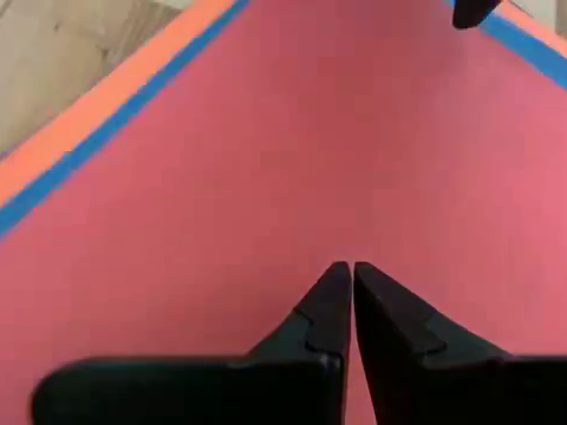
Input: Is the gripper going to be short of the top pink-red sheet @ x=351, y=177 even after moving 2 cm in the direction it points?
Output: Yep.
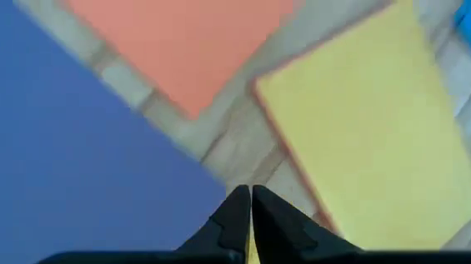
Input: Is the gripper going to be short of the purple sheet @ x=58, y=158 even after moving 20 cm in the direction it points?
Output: Nope.
